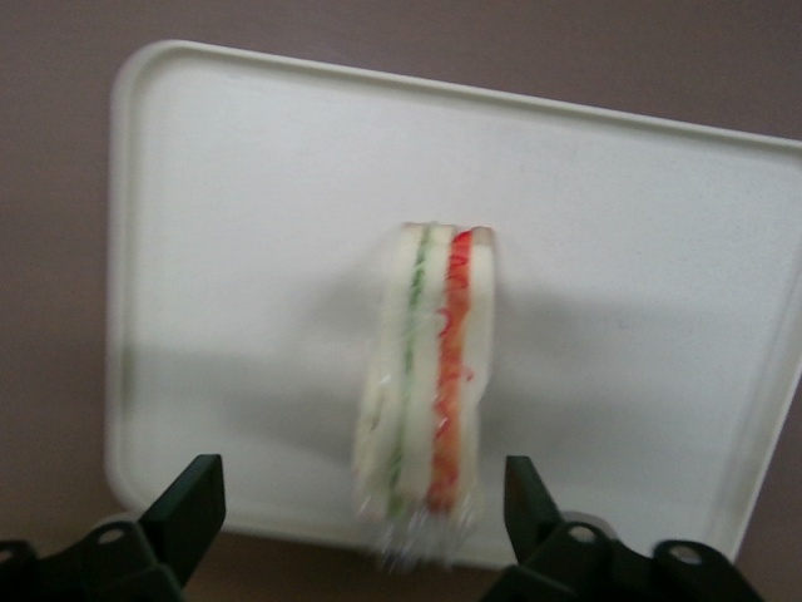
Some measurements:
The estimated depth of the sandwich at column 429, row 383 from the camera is 0.23 meters.
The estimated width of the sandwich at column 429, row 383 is 0.06 meters.
